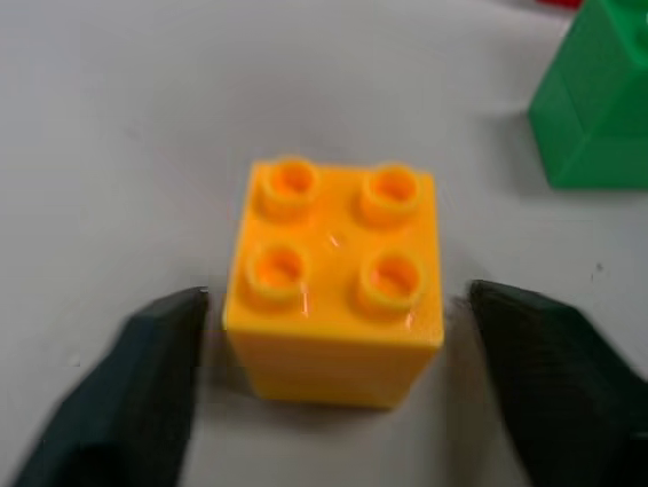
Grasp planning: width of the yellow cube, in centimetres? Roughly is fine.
3
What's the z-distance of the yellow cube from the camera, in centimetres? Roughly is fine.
7
